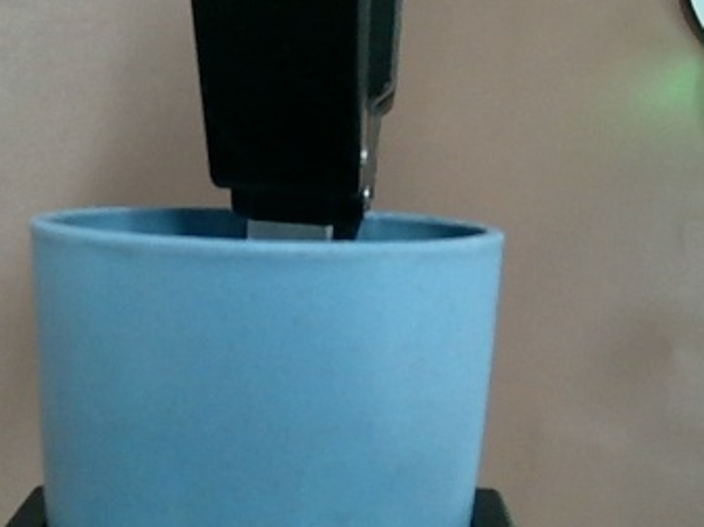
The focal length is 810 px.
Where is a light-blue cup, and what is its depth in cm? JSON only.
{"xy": [263, 407], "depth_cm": 10.6}
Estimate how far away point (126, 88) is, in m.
0.518
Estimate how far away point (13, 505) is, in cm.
44.4
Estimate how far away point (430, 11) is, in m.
0.621
